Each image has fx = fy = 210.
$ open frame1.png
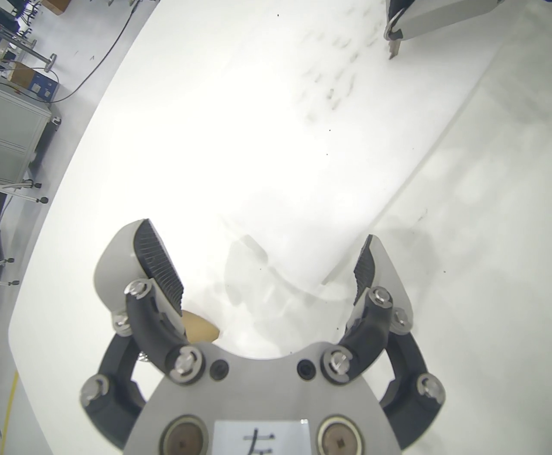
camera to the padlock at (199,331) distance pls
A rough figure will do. 16 cm
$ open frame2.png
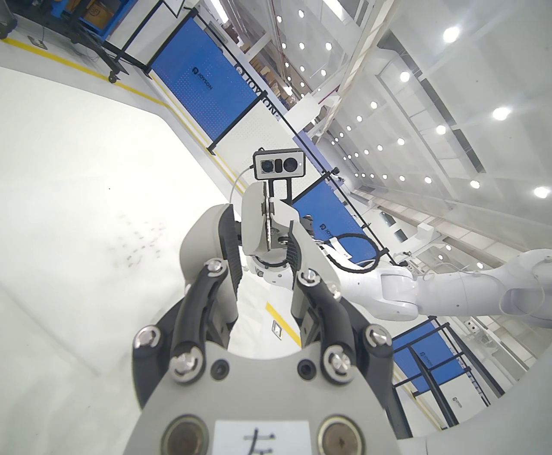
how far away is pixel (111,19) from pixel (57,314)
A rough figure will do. 347 cm
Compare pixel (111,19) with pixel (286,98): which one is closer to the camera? pixel (111,19)
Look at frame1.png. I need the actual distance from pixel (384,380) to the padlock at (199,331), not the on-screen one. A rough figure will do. 13 cm
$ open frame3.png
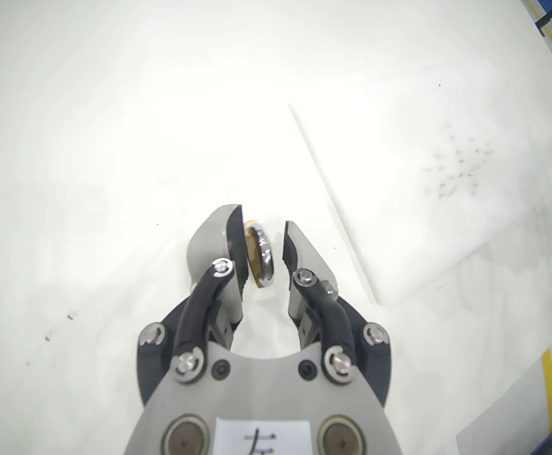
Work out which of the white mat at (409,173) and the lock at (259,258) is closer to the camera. the lock
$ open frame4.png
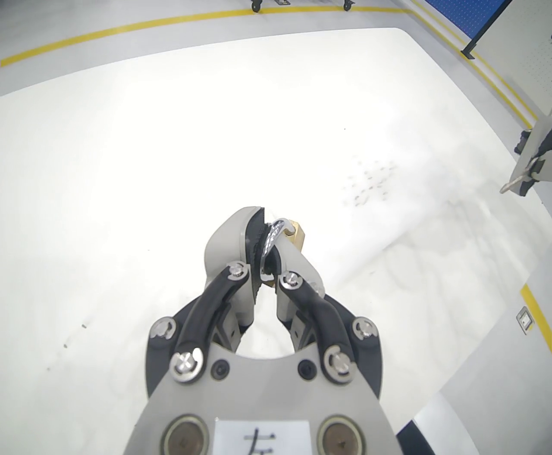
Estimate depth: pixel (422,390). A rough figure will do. 22 cm
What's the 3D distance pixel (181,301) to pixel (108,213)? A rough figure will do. 13 cm
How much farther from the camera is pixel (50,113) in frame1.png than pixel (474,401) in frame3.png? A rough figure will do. 184 cm
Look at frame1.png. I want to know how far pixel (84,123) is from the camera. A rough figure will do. 188 cm
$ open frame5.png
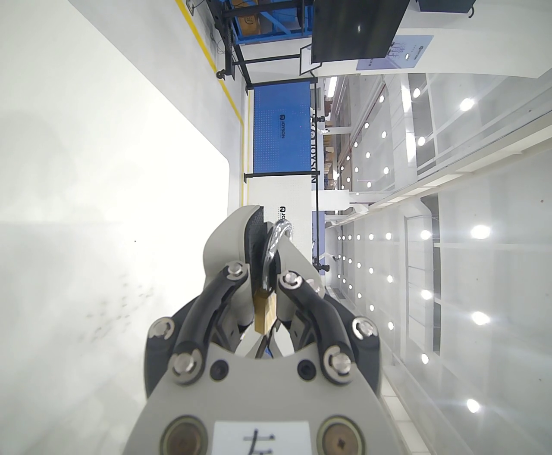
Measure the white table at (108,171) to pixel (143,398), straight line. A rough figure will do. 34 cm
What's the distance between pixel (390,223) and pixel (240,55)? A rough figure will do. 567 cm
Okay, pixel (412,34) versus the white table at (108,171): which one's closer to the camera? the white table at (108,171)
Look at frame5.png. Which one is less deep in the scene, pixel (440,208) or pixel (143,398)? pixel (143,398)
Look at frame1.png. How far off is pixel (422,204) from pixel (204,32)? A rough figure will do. 29 cm
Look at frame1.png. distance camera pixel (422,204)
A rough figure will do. 13 cm
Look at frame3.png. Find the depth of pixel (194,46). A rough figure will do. 17 cm
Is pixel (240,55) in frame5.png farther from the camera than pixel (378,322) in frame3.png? yes
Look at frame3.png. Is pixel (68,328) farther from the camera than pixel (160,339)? yes
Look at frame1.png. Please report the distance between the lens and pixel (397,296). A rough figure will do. 8 cm
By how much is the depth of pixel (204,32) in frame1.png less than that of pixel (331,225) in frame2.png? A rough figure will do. 301 cm
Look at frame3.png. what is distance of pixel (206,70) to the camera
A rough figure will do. 17 cm
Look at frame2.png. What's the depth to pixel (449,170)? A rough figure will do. 473 cm
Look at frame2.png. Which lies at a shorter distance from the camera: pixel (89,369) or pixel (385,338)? pixel (385,338)
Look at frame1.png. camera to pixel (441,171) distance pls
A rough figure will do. 13 cm
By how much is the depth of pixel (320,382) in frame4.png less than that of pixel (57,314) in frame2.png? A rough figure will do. 11 cm
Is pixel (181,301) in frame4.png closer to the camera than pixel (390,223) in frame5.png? yes
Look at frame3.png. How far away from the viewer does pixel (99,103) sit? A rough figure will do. 15 cm
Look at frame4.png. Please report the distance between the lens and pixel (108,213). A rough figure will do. 22 cm
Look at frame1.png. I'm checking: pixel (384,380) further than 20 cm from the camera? no
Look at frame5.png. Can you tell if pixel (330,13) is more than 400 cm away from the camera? no
